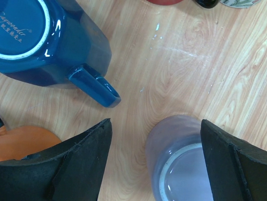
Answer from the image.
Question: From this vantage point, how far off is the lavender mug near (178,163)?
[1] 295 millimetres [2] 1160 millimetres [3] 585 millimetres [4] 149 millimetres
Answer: [4] 149 millimetres

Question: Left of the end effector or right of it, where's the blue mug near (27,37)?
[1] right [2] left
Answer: [2] left

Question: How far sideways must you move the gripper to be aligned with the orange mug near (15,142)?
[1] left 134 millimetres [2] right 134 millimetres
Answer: [1] left 134 millimetres

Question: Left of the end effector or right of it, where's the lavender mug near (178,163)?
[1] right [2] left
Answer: [1] right

